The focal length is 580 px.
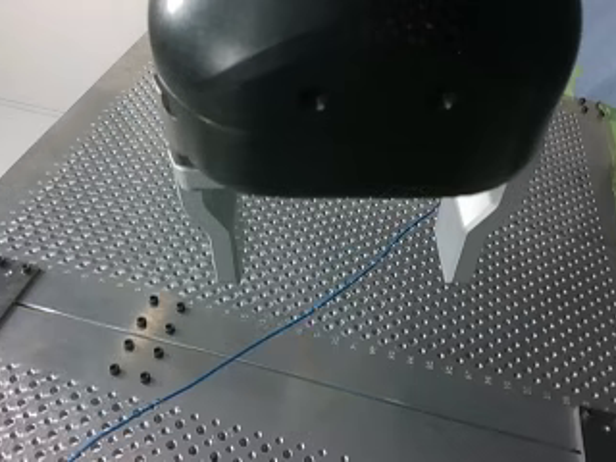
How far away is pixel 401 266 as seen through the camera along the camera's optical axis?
703 millimetres

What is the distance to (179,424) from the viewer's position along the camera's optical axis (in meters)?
0.52

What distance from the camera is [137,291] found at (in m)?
0.62

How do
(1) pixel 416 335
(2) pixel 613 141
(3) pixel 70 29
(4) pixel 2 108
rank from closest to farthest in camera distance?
(1) pixel 416 335 → (2) pixel 613 141 → (3) pixel 70 29 → (4) pixel 2 108

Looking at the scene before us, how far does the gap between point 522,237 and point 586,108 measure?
0.41m

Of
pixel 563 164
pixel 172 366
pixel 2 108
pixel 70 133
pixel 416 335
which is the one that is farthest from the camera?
pixel 2 108

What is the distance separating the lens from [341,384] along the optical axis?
0.57 meters

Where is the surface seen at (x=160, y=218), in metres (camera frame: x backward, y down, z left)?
(-0.710, -0.015, 0.179)

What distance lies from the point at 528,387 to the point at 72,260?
504 millimetres

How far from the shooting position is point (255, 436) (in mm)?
524

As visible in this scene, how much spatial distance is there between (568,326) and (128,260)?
1.650ft

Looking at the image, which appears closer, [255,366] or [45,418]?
[45,418]

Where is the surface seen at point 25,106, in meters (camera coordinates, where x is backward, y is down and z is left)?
(-1.985, -0.420, 0.954)

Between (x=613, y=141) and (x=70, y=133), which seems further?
(x=613, y=141)

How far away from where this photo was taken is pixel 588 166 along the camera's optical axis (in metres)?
0.91

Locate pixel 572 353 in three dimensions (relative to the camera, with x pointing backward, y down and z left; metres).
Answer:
(-0.637, 0.133, -0.286)

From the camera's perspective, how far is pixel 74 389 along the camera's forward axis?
531 millimetres

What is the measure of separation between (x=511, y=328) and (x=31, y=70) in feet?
5.80

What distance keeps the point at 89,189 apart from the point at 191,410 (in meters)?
0.34

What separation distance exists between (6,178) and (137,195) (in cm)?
16.2

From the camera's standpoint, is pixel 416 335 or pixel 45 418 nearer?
pixel 45 418

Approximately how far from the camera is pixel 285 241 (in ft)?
2.33

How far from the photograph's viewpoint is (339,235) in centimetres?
72.9
